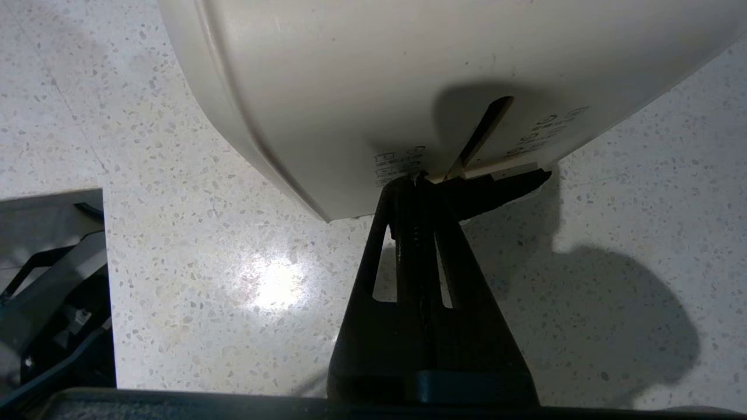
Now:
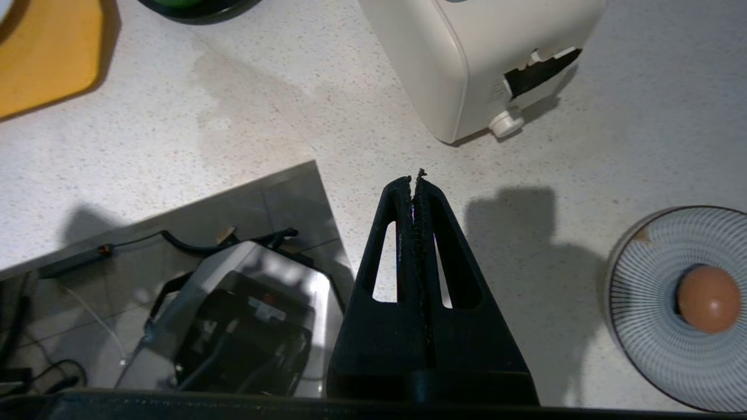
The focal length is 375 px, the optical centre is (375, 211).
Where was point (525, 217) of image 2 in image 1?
hidden
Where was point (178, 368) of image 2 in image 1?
[28, 363]
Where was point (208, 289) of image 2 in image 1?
[84, 274]
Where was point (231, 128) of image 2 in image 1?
out of view
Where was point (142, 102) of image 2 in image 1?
out of view
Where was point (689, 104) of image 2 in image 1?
out of view
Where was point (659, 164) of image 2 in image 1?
[686, 321]
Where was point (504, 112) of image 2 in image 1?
hidden
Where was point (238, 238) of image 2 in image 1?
hidden
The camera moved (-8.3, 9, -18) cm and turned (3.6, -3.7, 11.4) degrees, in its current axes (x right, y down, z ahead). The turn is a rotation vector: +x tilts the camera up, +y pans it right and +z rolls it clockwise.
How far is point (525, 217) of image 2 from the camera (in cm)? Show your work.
Same point in image 1: hidden, so can't triangulate
Estimated depth ≈ 39.2 cm
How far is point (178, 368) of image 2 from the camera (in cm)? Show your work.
Same point in image 1: (28, 363)
Lens distortion: small
With the camera's turn undone = (28, 363) rotated by (-3.6, 3.7, -11.4) degrees = (98, 445)
Shift in x = 98 - 178 = -80 px
Pixels from centre = 98 - 375 = -277 px
Depth = (focal length × move right - pixels from centre × move ahead) / shift = (375 × (-8.3) - (-277) × (-18)) / (-80) = (-3112.5 - 4986) / (-80) = -8098.5 / (-80) = 101.2 cm
